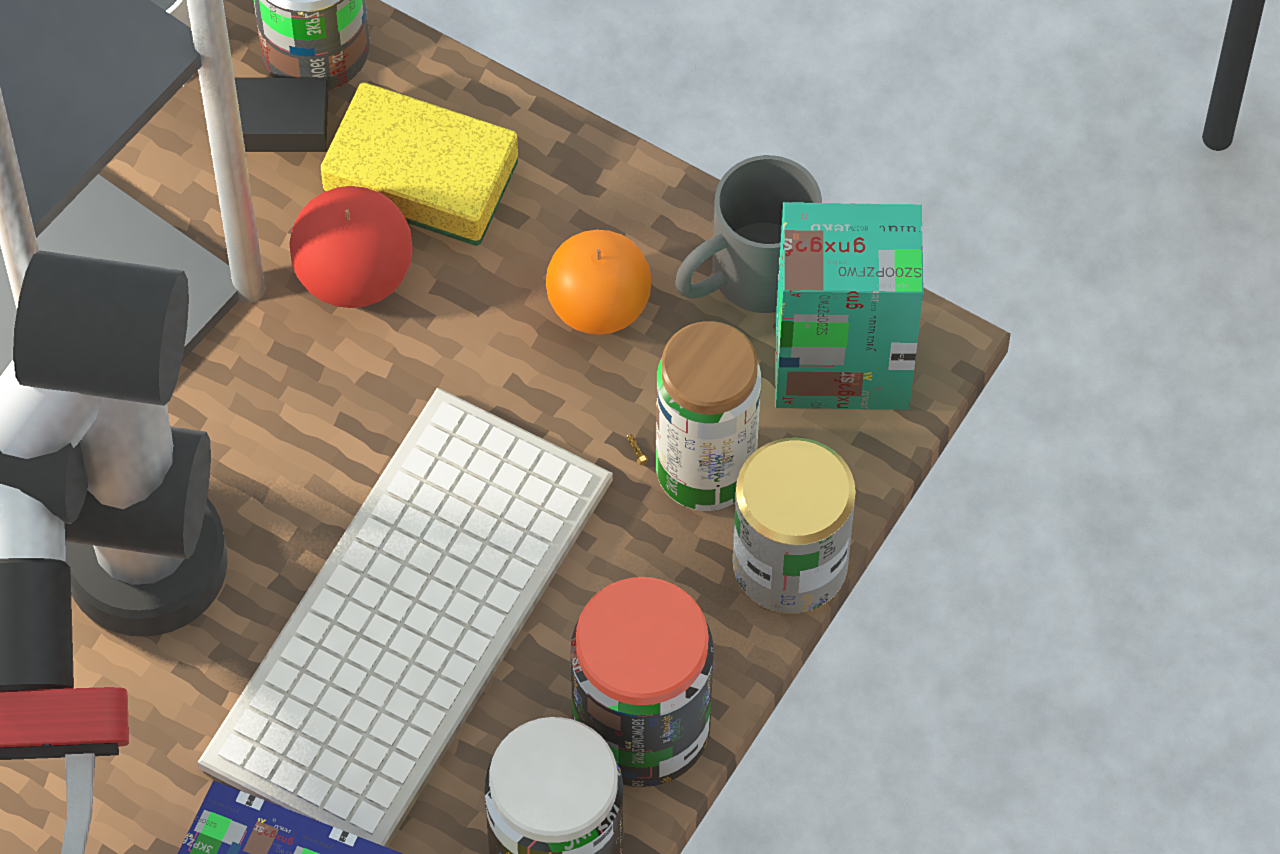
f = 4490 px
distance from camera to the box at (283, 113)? 9.8 ft
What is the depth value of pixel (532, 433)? 9.6 ft
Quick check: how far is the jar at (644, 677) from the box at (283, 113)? 1.7 ft
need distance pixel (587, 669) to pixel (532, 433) 0.9 ft
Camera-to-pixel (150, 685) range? 9.3 ft
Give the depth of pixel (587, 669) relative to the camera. 8.8 ft
